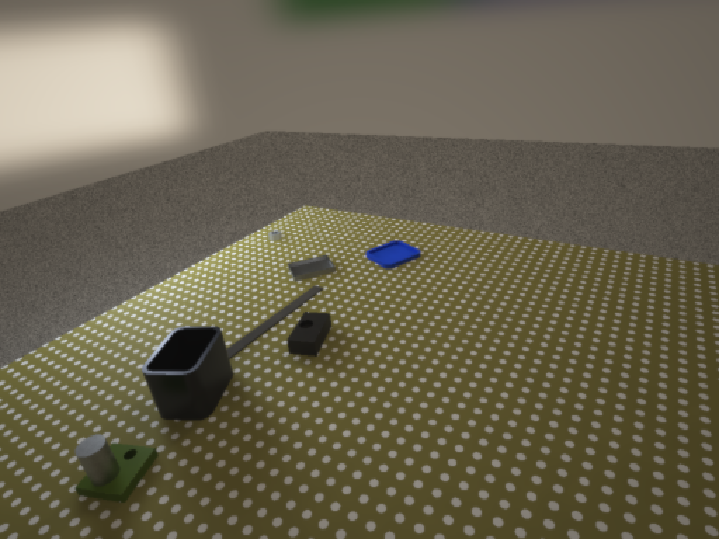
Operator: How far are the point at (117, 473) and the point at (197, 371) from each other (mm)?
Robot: 153
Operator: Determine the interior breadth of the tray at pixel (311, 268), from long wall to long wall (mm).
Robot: 66
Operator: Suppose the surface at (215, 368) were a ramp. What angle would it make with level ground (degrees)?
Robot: 90
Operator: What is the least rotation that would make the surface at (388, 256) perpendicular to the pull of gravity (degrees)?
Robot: 4
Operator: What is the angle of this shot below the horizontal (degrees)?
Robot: 28
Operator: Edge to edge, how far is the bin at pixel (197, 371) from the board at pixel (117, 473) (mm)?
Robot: 60
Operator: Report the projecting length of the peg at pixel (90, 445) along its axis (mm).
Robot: 53
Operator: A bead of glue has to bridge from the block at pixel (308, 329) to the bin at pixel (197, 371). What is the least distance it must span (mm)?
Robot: 98
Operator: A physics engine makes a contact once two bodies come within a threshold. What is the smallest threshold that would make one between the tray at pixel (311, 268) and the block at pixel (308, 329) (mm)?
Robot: 180
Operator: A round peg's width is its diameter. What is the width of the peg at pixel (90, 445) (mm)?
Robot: 34
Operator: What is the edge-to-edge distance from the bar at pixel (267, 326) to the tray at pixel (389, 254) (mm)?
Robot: 156
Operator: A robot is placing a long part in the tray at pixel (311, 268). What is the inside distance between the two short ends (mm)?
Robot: 92
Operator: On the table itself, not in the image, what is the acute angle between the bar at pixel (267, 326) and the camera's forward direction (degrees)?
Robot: 37
